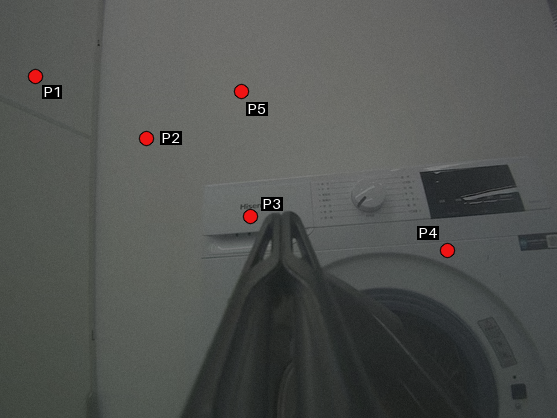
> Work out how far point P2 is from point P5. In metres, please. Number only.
0.449
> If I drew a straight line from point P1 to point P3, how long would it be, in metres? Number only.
1.020
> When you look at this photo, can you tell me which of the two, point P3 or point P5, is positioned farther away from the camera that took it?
point P5
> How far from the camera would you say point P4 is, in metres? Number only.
0.446
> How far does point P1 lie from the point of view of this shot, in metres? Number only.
0.961
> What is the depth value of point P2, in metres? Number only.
1.220
